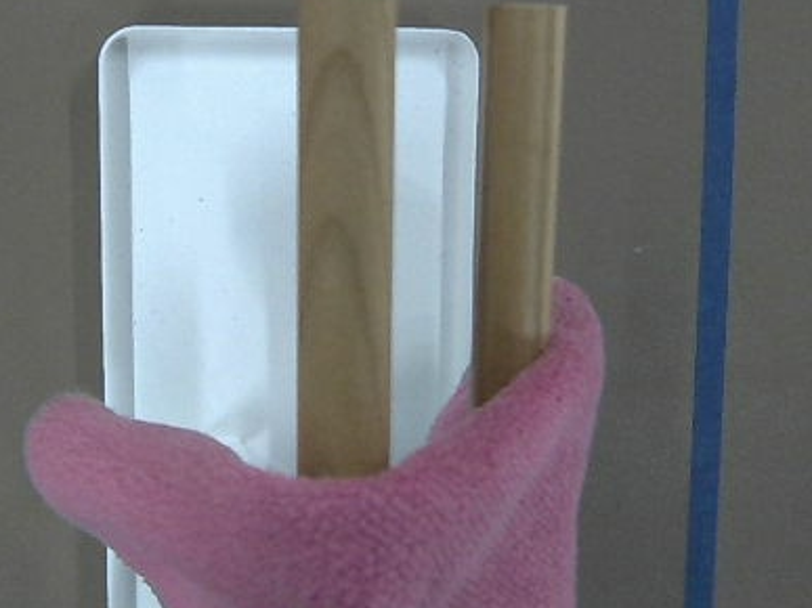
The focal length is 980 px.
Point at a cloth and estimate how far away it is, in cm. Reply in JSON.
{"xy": [433, 560], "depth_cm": 14.9}
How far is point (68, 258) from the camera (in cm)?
27.1
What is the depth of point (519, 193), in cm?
17.9
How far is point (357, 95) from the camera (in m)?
0.140
